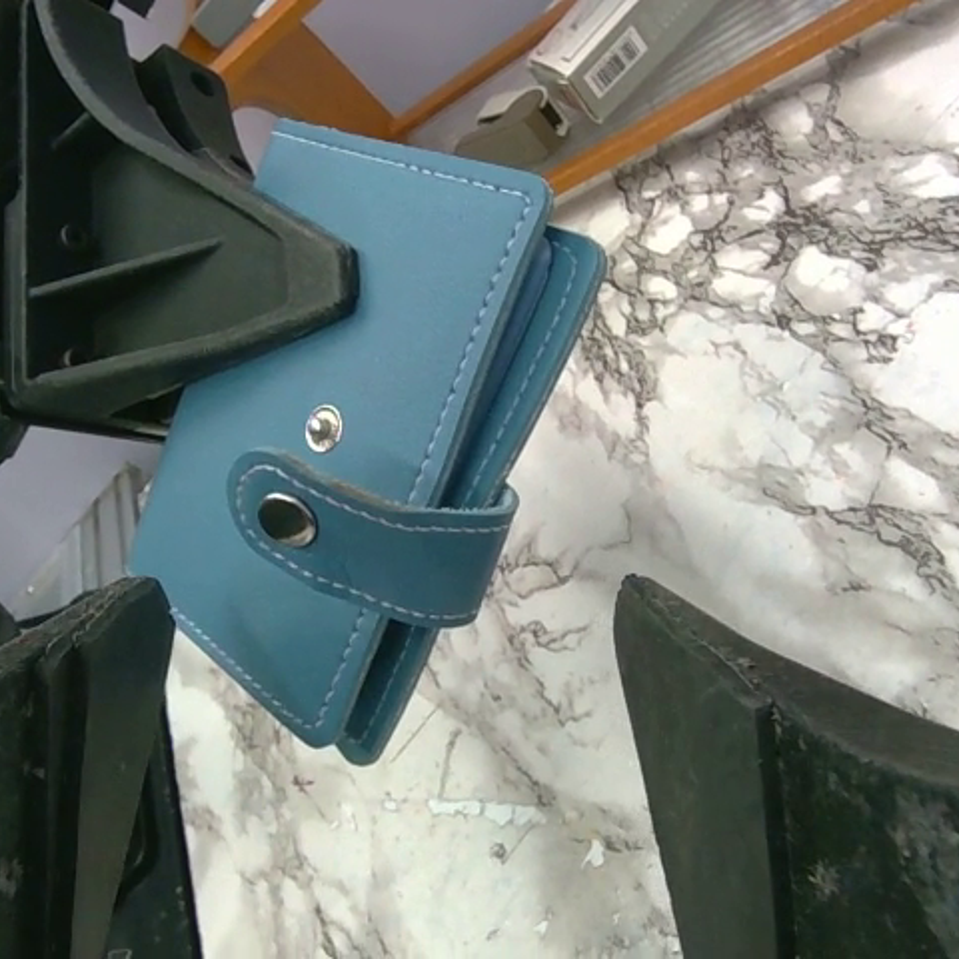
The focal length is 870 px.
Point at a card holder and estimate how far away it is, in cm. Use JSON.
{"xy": [322, 530], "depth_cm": 13.9}
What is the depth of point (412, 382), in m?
0.15
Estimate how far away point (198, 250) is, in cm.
17.4
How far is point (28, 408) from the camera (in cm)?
18.9
